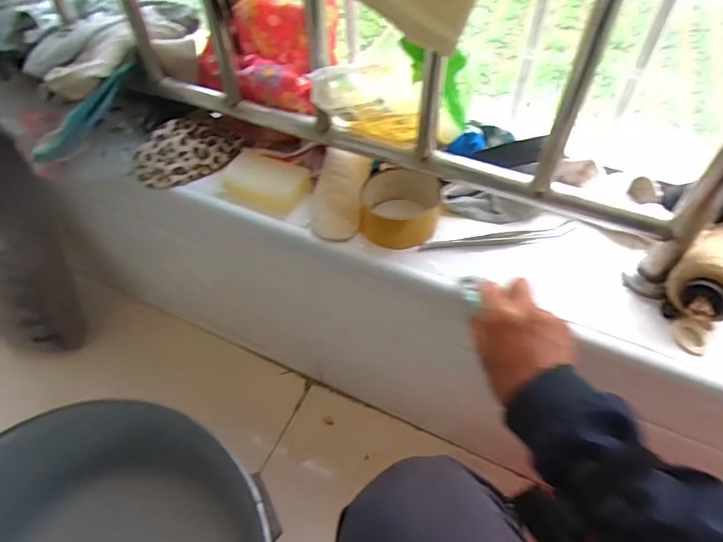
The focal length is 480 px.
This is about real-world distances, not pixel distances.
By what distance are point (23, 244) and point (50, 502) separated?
403mm

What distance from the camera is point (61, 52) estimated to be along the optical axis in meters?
0.61

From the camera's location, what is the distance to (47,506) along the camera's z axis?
2.256 ft

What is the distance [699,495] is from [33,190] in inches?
36.54

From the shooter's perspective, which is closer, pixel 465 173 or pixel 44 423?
pixel 465 173

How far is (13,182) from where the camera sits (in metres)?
0.75

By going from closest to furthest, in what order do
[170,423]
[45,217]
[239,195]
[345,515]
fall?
[345,515] → [239,195] → [170,423] → [45,217]

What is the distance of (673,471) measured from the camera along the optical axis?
327 mm

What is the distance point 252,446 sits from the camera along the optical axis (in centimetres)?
120.5

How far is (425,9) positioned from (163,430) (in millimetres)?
612

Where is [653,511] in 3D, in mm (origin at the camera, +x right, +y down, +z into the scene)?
(182, 150, 303)

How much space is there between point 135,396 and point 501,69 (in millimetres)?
976

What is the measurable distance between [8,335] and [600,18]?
38.29 inches

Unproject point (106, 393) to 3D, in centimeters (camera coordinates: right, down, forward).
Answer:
(-53.4, 25.5, 101.4)

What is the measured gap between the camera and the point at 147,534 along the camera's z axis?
0.68 m

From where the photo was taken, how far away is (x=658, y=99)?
1.875 feet

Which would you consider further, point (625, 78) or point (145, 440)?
point (145, 440)

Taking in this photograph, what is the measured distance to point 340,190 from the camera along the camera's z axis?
57.7 centimetres

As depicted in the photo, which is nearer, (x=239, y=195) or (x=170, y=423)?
(x=239, y=195)

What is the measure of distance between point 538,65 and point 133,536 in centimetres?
84.1

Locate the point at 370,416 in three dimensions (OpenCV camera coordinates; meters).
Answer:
(0.015, 0.247, 0.823)

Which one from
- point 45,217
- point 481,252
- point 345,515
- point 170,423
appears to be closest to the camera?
point 345,515

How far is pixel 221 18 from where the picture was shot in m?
0.51
